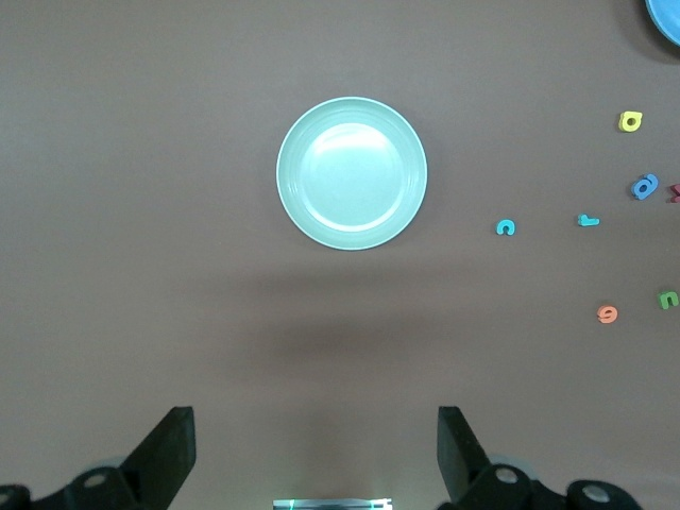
<question>left shift needed to align gripper with the green plate at (x=351, y=173)? Return JSON.</question>
<answer>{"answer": false}</answer>
<question>The green plate at (x=351, y=173): how far in front of the fingers, along the direction the hand points, in centimeters? Roughly is fine. Return JSON.</question>
<answer>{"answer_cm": 41}</answer>
<question>From the wrist camera's point of view, how high or low is the green plate at (x=351, y=173) relative to the gripper's aim, in centimeters? Roughly is fine. Return JSON. Positive means up.</question>
<answer>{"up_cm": 14}</answer>
